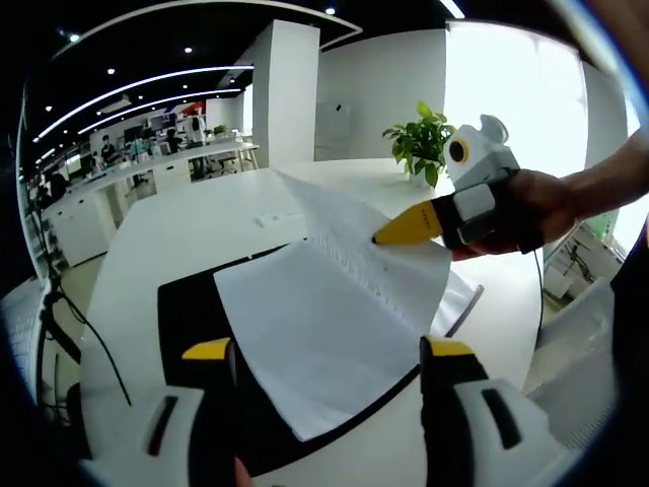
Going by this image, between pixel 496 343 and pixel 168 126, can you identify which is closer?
pixel 496 343

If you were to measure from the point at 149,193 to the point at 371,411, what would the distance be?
484.4cm

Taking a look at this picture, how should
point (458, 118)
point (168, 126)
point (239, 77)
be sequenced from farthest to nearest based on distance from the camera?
point (239, 77), point (168, 126), point (458, 118)

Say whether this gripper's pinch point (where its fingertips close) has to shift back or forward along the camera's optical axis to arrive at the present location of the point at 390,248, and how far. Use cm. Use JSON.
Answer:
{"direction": "forward", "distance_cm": 3.6}

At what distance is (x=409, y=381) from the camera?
18.8 cm

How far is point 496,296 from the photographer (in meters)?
0.295

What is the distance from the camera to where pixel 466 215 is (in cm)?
13.1

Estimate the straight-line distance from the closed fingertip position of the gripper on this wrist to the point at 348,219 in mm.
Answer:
94

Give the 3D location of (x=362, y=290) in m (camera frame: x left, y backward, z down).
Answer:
(-0.051, -0.301, 0.068)

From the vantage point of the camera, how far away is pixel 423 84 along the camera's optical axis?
75.84 inches

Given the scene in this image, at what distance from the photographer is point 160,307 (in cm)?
24.6

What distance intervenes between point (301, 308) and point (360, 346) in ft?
0.307

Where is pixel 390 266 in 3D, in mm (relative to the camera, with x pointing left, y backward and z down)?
(-47, -154, 17)

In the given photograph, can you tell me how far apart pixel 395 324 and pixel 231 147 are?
2.583m

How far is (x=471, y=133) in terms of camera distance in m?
0.155

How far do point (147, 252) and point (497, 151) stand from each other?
624 mm

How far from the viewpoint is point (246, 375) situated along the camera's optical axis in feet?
0.616

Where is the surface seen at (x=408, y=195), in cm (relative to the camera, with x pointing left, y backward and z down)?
(-29.4, -72.9, -17.6)

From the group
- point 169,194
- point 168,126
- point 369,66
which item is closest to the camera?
point 169,194

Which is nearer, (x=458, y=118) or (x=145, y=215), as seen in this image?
(x=145, y=215)

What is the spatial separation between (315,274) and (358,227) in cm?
18.4

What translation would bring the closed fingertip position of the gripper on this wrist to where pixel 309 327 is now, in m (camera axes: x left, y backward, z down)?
(0.025, -0.134, 0.045)

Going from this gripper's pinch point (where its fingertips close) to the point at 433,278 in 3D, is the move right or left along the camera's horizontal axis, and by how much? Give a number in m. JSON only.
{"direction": "right", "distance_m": 0.074}

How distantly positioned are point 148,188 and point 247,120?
364.4cm

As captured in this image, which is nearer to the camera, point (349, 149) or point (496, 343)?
point (496, 343)

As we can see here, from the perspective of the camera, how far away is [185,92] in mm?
4186

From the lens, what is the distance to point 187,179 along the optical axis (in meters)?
1.813
